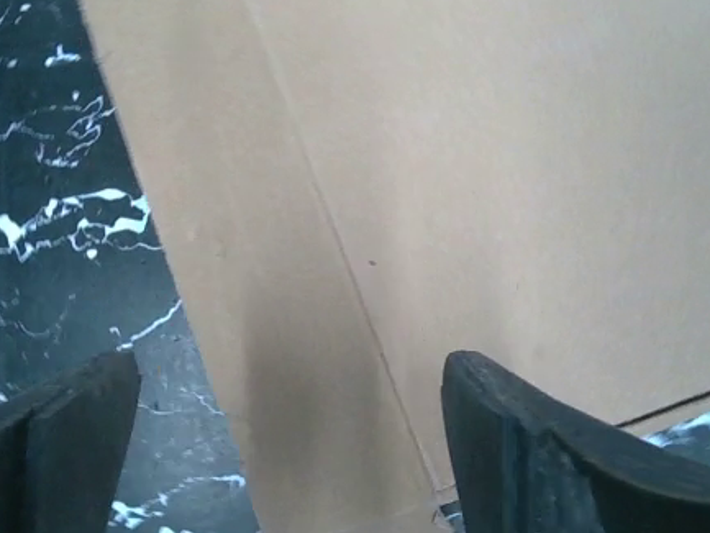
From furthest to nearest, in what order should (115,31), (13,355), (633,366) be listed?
(13,355) → (115,31) → (633,366)

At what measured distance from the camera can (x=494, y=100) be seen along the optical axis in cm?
21.0

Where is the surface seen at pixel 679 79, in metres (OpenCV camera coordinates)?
(0.101, -0.058, 0.208)

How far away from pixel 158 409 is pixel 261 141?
12.3 cm

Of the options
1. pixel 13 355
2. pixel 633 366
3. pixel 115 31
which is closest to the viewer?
pixel 633 366

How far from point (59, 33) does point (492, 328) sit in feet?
0.762

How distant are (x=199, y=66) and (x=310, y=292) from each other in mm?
85

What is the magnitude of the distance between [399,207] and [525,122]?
48 mm

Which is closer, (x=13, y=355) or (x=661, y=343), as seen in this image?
(x=661, y=343)

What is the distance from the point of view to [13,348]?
10.57 inches

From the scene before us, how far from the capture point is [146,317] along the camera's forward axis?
268 mm

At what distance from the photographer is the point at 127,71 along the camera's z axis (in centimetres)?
21.8

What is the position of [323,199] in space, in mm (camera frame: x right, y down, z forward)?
(-10, -21, 208)

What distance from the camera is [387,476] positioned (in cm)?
19.9

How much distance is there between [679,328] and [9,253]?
26.2 cm

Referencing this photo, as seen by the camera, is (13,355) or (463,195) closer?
(463,195)

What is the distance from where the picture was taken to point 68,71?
28.5 cm

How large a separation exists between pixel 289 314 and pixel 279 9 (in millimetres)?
102

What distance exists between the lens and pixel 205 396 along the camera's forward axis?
262 mm

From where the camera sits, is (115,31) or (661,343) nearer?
(661,343)

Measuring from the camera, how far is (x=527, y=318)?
0.200m

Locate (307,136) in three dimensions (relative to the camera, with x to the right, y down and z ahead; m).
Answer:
(-0.016, -0.042, 0.211)

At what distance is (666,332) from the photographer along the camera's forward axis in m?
0.198
